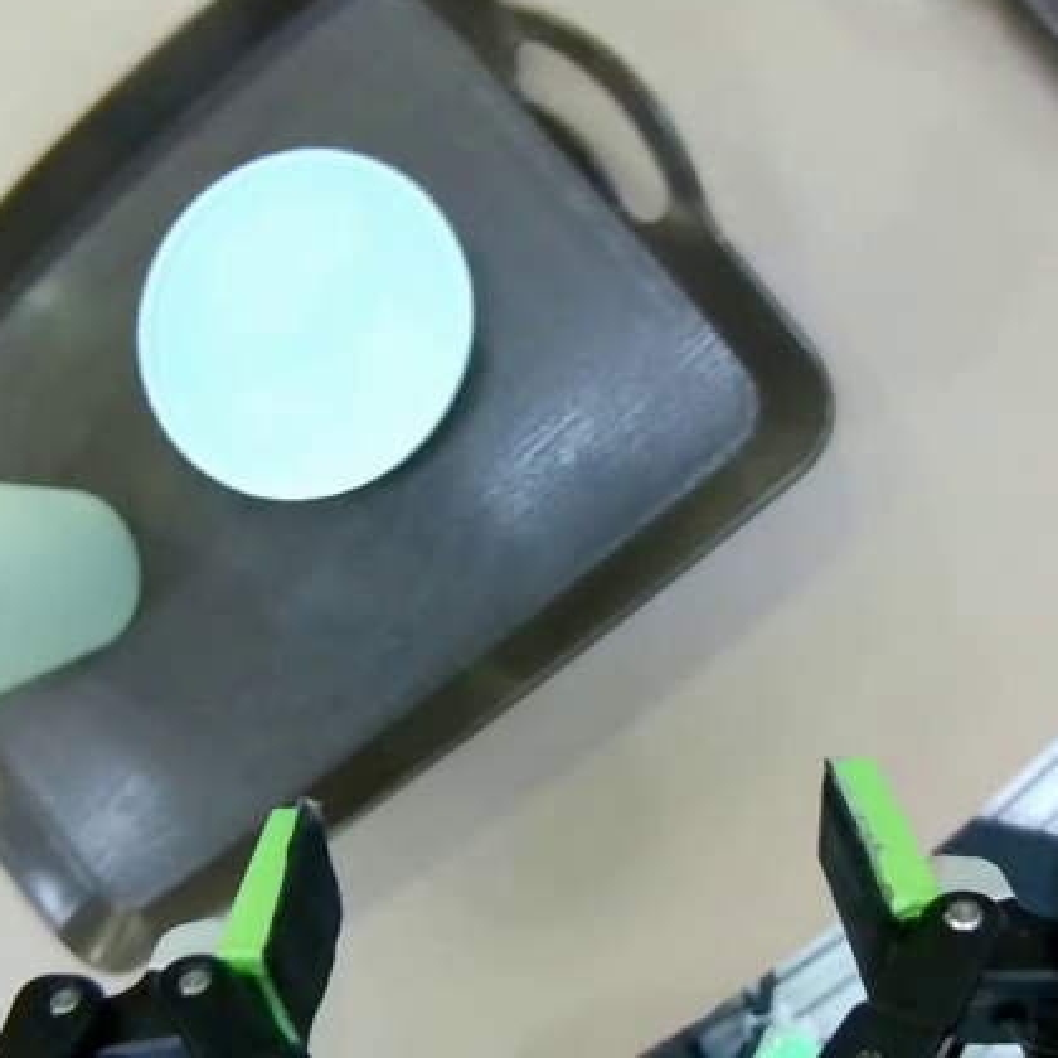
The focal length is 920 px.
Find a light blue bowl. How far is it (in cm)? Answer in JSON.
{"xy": [308, 301], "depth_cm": 28.7}
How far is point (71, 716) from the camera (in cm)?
35.3
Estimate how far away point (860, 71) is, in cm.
32.1
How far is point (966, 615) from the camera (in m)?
0.319
